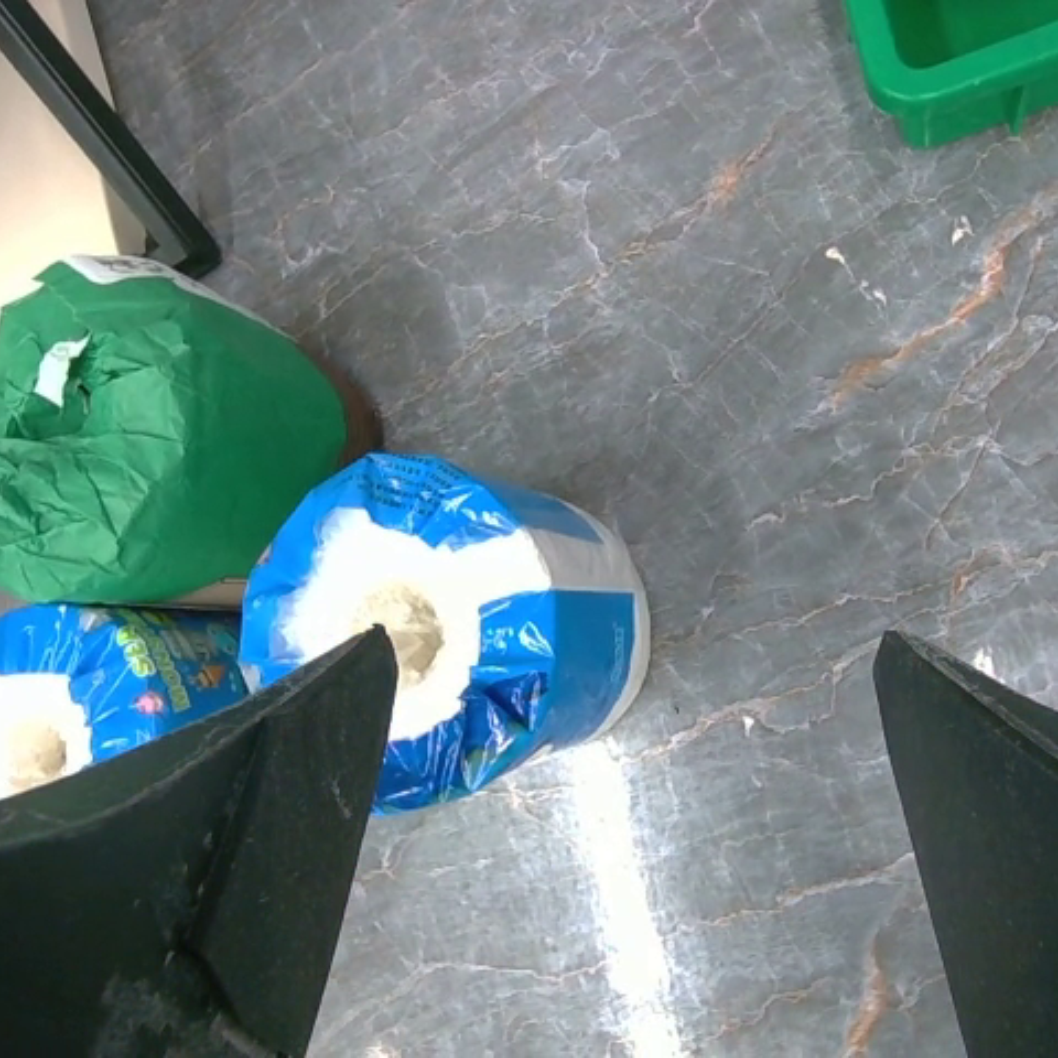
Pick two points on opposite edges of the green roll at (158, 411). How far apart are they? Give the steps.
True size ≈ 11.6 cm
Opposite edges: (72, 600), (212, 296)
Size in pixels = √((212 - 72)² + (600 - 296)²) = 335 px
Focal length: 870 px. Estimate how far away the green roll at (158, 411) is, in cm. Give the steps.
Distance from the camera = focal length · true size / size in pixels = 870 · 11.6 / 335 = 30.1 cm
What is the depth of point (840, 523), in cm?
33.1
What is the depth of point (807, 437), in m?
0.338
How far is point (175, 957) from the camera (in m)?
0.079
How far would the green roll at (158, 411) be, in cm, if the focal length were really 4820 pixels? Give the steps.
Distance from the camera = focal length · true size / size in pixels = 4820 · 11.6 / 335 = 166.9 cm
